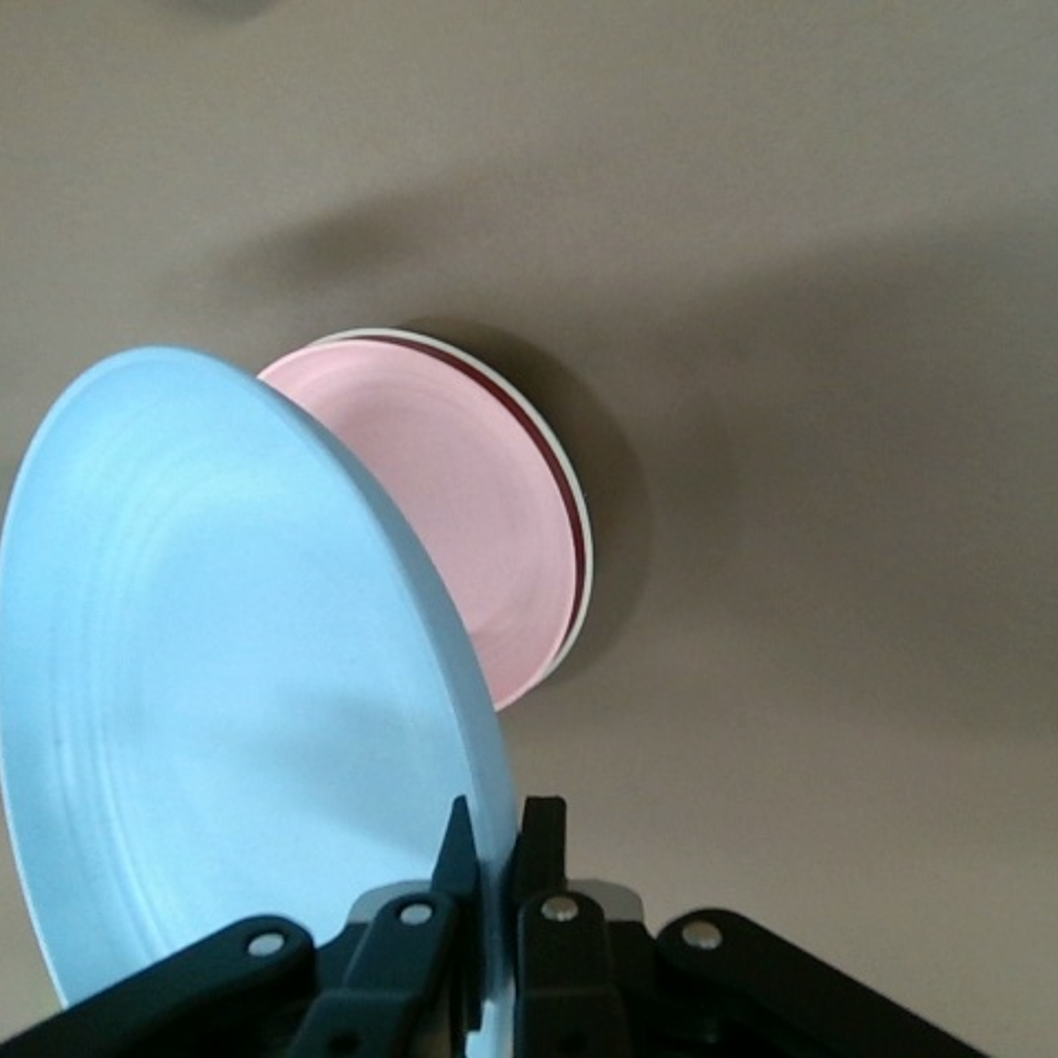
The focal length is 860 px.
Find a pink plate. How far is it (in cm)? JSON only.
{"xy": [468, 461], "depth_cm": 38.9}
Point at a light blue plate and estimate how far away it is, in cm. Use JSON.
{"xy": [247, 717], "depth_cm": 21.5}
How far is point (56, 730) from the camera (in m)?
0.243
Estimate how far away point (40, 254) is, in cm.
46.6
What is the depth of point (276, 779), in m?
0.213
